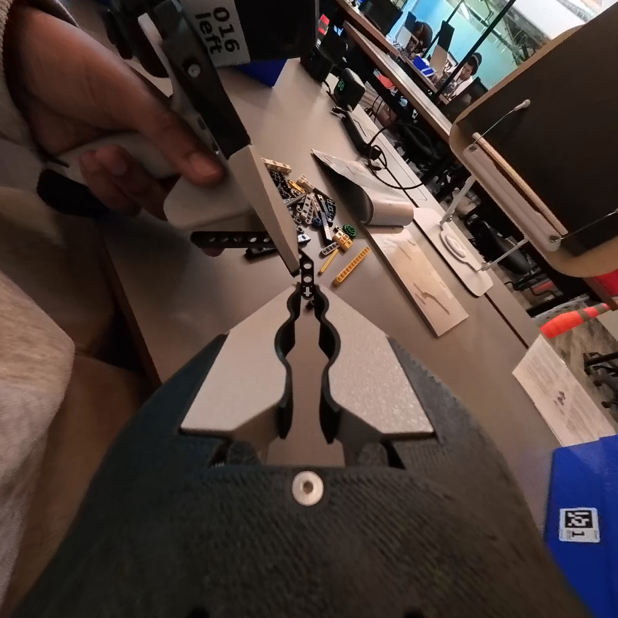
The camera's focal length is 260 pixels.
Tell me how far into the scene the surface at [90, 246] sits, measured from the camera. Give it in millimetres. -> 174
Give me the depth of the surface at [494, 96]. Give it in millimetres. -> 424
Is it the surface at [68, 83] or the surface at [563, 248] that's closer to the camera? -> surface at [68, 83]
